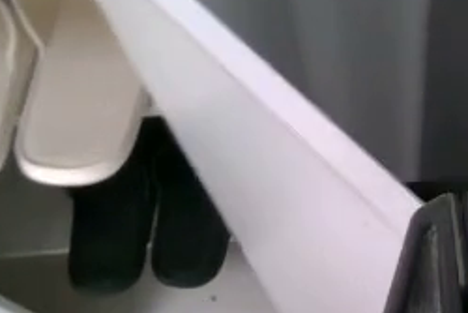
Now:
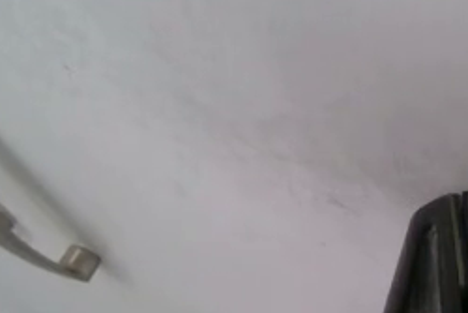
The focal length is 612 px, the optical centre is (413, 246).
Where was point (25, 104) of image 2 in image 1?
out of view
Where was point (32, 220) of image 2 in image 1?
out of view
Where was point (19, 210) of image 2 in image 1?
out of view
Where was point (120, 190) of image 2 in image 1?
out of view
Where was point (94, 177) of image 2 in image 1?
out of view
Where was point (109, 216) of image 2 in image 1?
out of view
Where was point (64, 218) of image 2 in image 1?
out of view
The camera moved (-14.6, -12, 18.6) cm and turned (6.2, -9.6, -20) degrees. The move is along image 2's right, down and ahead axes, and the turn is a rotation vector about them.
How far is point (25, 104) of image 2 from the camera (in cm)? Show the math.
In image 1: out of view, so can't triangulate
Estimated depth ≈ 23.4 cm
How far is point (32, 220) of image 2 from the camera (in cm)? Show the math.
In image 1: out of view, so can't triangulate
Estimated depth ≈ 33.3 cm
